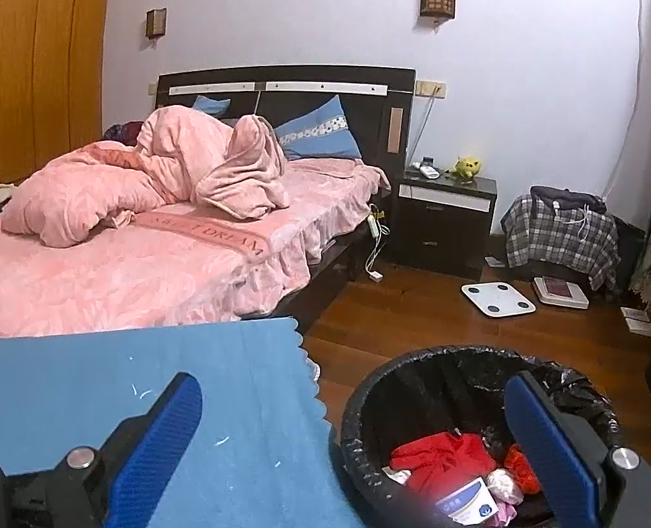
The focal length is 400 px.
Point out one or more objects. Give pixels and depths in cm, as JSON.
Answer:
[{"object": "blue-clothed bench", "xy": [222, 404], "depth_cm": 44.7}]

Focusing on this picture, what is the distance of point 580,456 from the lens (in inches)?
2.64

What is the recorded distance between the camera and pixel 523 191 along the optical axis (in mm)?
1995

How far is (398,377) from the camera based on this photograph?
1.632 feet

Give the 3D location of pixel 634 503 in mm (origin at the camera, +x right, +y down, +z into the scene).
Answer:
(60, 47, 49)

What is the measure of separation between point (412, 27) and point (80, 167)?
1858mm

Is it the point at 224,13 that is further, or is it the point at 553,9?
the point at 224,13

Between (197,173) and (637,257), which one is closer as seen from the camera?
(197,173)

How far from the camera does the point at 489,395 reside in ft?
1.72

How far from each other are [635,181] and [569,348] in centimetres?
114.7

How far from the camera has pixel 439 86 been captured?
78.77 inches

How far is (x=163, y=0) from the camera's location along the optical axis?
97.26 inches

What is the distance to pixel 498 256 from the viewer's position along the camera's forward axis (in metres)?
2.08

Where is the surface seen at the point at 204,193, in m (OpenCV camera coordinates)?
(-0.374, -0.219, 1.169)

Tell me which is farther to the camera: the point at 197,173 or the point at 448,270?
the point at 448,270

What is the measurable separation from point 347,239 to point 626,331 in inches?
55.97

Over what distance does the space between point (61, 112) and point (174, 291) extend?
3.06m

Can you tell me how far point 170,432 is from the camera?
0.308 feet
